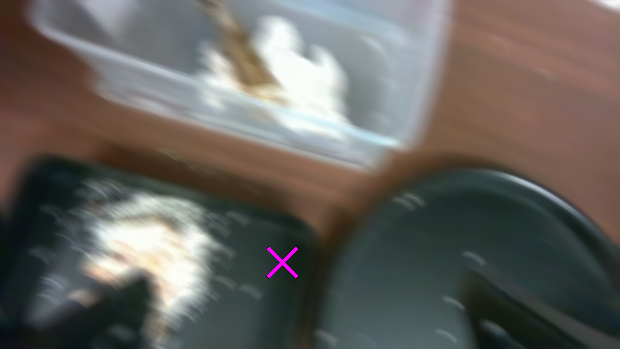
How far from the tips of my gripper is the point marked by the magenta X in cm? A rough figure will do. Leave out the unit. 23
